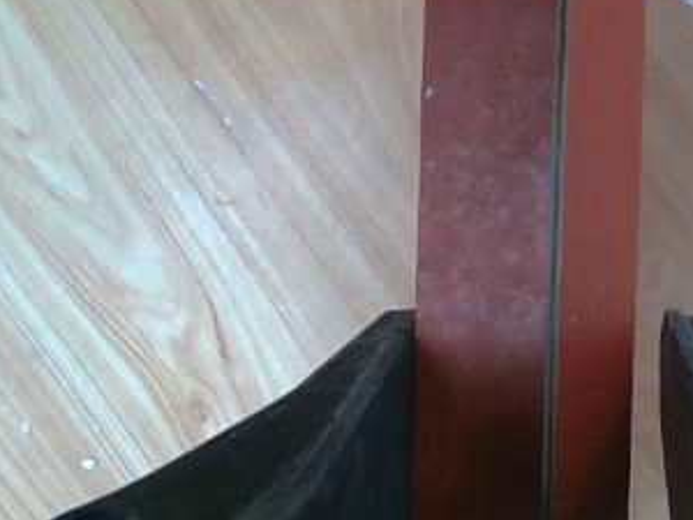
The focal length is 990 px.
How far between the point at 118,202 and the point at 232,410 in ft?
0.17

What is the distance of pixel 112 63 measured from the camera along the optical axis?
0.23 meters

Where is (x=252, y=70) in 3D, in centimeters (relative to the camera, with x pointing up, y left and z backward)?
(4.1, 1.9, -21.8)

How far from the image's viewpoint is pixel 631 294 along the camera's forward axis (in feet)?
0.46

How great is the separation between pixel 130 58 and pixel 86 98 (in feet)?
0.04

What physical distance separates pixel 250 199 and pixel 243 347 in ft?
0.10

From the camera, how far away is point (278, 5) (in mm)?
215

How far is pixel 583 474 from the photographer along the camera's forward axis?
13.1 cm

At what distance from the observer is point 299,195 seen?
0.22 meters

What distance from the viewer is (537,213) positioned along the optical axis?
0.404 feet

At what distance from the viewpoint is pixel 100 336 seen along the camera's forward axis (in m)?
0.23

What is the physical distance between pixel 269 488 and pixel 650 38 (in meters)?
0.14

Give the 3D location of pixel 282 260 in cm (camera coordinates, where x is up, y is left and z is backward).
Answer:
(0.0, 1.2, -22.0)

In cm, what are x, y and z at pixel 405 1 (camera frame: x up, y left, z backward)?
(5.4, -1.3, -20.7)

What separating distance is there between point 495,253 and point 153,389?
12.4cm

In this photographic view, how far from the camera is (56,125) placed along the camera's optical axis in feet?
0.76

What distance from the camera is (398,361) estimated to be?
0.13m

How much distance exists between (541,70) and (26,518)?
17.4 cm
